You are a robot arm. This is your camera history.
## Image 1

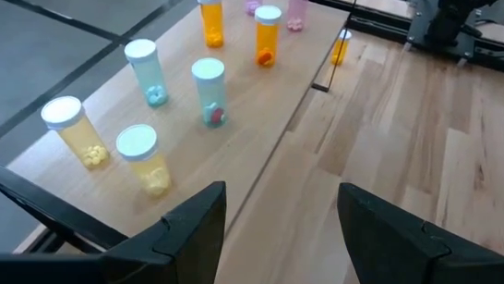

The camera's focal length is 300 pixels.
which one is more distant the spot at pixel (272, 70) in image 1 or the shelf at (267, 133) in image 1 the spot at pixel (272, 70) in image 1
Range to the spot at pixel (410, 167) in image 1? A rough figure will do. 43 centimeters
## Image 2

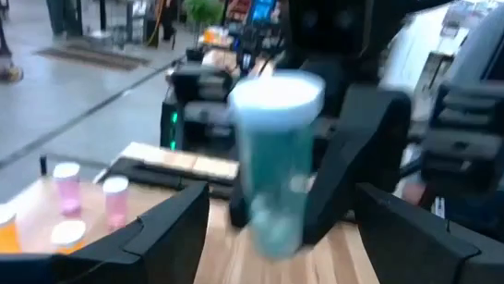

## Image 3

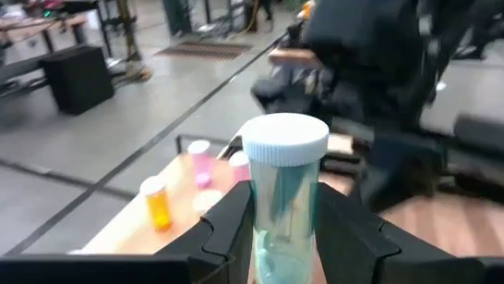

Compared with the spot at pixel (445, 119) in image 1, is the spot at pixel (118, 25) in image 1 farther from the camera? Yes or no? yes
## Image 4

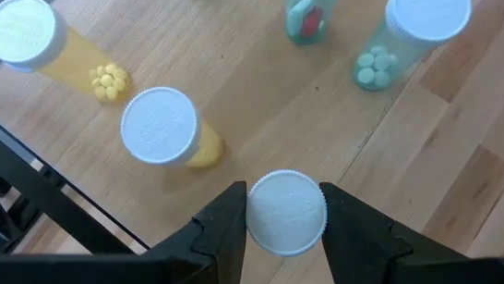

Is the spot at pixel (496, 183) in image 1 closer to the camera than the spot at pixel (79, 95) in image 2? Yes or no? yes
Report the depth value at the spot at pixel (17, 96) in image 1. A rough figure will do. 170 centimeters
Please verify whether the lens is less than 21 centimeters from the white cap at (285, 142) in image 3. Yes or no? yes
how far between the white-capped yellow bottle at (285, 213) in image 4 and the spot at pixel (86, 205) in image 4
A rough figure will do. 12 centimeters
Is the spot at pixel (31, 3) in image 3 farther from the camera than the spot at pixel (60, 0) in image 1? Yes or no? yes
